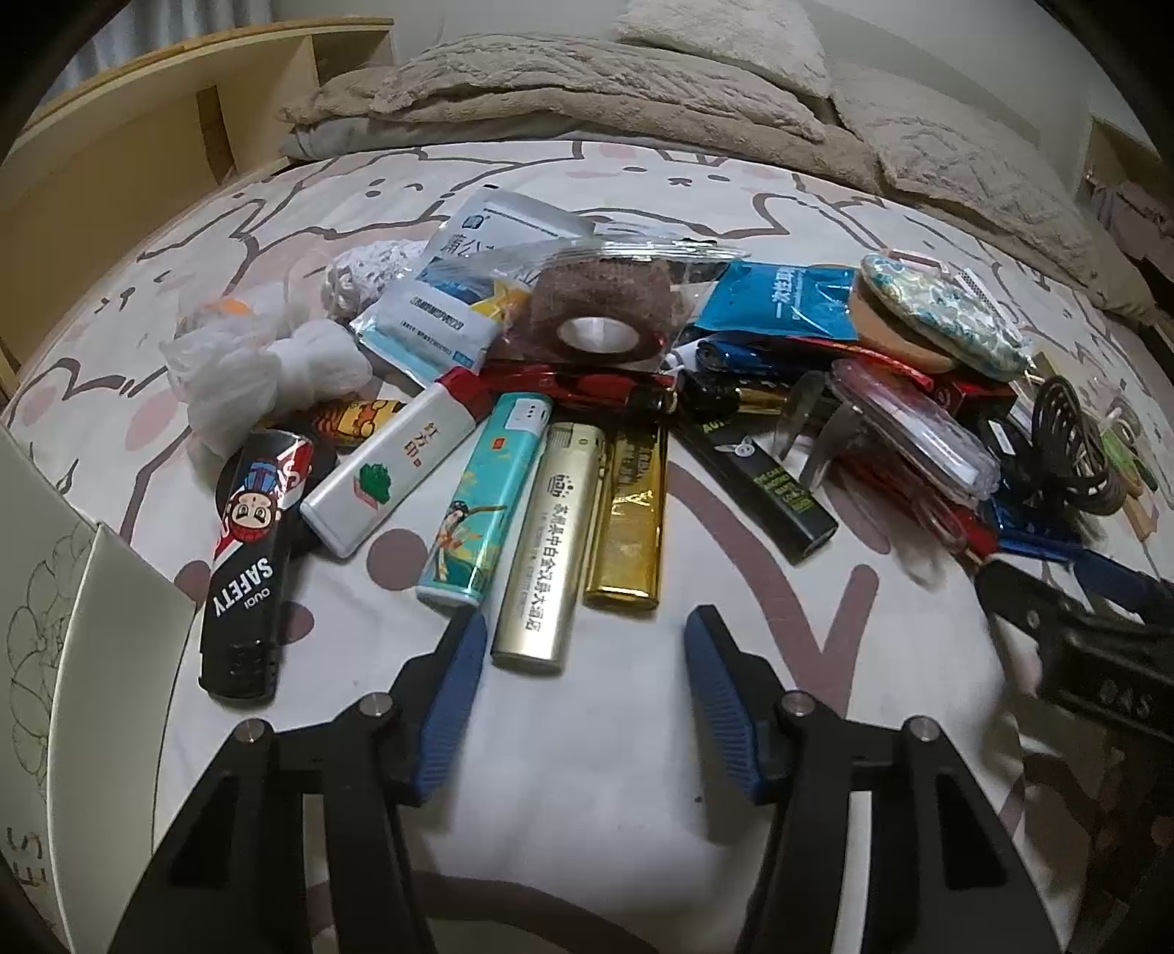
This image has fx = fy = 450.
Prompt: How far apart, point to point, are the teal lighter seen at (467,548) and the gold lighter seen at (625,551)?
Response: ~4.4 cm

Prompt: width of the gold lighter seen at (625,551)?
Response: 1.9 cm or so.

